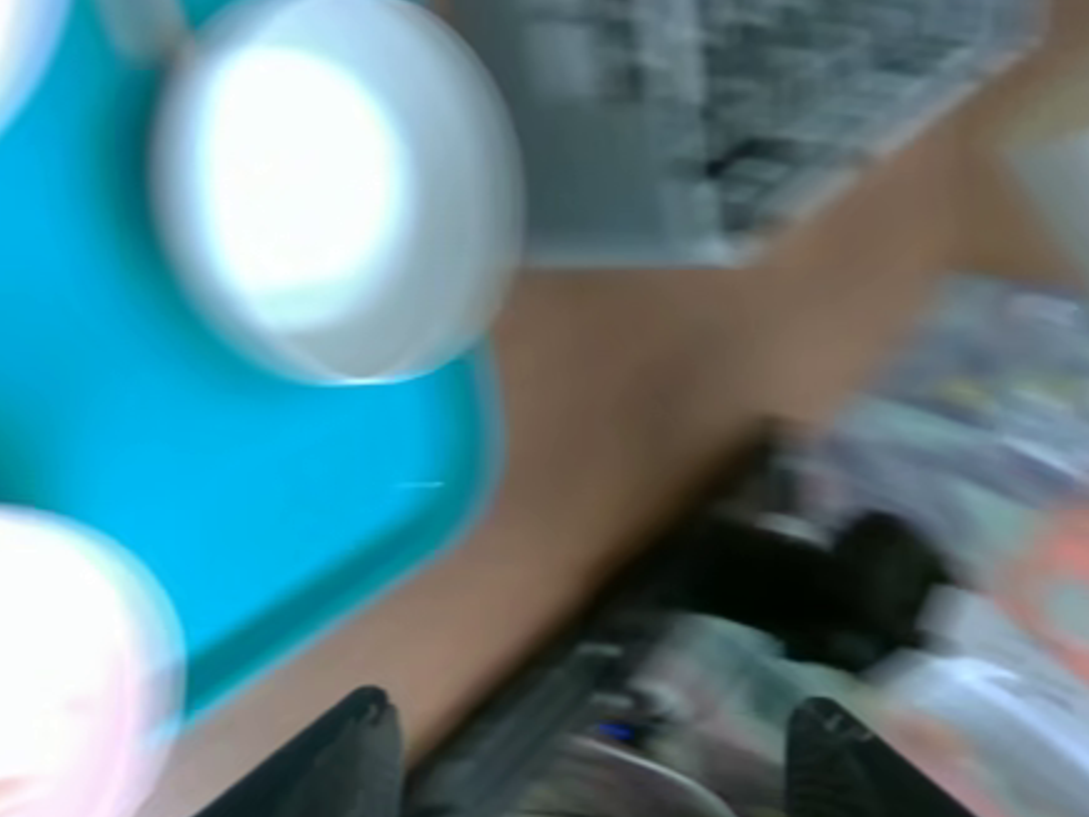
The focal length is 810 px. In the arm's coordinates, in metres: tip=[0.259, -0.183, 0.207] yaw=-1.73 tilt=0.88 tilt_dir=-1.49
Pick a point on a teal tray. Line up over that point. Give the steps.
Teal tray: at (21, 378)
Spot straight below the gripper: (16, 422)
Error right in the image ≈ 0.003 m
Error up in the image ≈ 0.013 m
Image right, in the arm's axes = (cos(yaw), sin(yaw)) = (cos(-1.73), sin(-1.73)) = (-0.159, -0.987)
Image up, in the arm's axes = (-sin(yaw), cos(yaw)) = (0.987, -0.159)
Move = error right × image right + error up × image up = 0.003 × (-0.159, -0.987) + 0.013 × (0.987, -0.159) = (0.012, -0.005) m
New position = tip + move = (0.259, -0.183) + (0.012, -0.005) = (0.271, -0.188) m
Distance to move = √(0.012² + (-0.005)²) = 0.013 m
Lined up to begin with (within 0.02 m)? 0.013 < 0.02, so yes
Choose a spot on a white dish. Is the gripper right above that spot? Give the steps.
White dish: at (335, 191)
Spot straight below the gripper: (16, 422)
Error right in the image ≈ 0.109 m
Error up in the image ≈ 0.066 m
Image right, in the arm's axes = (cos(yaw), sin(yaw)) = (cos(-1.73), sin(-1.73)) = (-0.159, -0.987)
Image up, in the arm's axes = (-sin(yaw), cos(yaw)) = (0.987, -0.159)
Move = error right × image right + error up × image up = 0.109 × (-0.159, -0.987) + 0.066 × (0.987, -0.159) = (0.048, -0.118) m
New position = tip + move = (0.259, -0.183) + (0.048, -0.118) = (0.307, -0.301) m
Distance to move = √(0.048² + (-0.118)²) = 0.127 m
Lined up (within 0.02 m)? 0.127 ≥ 0.02, so no
